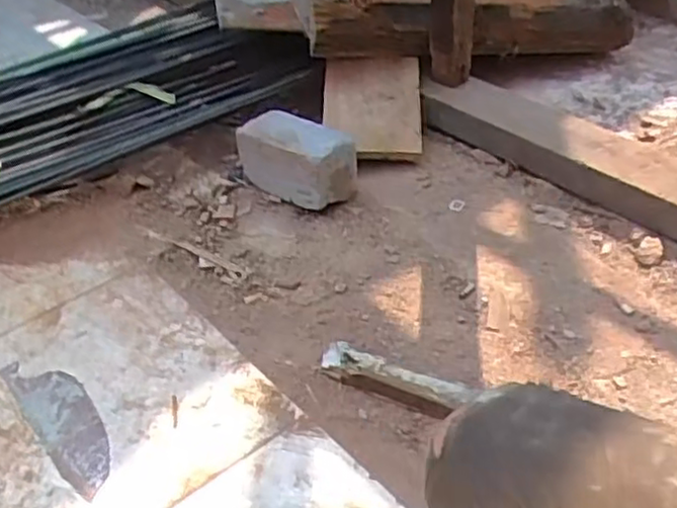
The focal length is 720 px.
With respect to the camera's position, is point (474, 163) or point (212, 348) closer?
point (212, 348)

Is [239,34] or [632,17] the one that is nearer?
[239,34]

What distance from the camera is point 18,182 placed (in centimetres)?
111.0

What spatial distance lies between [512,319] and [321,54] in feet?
1.782

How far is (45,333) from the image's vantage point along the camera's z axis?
3.091ft

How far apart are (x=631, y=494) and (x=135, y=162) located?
964 millimetres

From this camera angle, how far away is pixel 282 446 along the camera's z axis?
2.643 feet

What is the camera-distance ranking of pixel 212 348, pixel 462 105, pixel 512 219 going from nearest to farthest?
pixel 212 348 < pixel 512 219 < pixel 462 105

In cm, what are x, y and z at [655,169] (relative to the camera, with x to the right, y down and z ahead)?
(47.7, -12.7, 108.8)

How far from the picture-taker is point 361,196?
1138 millimetres

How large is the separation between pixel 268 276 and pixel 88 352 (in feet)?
0.845

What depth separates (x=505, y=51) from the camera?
1348 mm

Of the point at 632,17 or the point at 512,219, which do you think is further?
the point at 632,17

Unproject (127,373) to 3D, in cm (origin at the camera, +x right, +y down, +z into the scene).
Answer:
(-26.1, 14.8, 89.3)

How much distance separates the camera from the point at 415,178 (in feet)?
3.839

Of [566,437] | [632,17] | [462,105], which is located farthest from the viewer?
[632,17]

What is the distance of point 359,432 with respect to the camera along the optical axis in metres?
0.819

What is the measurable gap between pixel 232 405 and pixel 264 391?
0.042 m

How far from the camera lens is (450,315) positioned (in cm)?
96.8

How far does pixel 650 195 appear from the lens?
105.0 cm

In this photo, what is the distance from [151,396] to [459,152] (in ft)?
2.118

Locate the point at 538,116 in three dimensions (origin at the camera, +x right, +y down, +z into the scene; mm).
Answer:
(336, -230, 1210)

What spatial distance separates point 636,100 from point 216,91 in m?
0.799
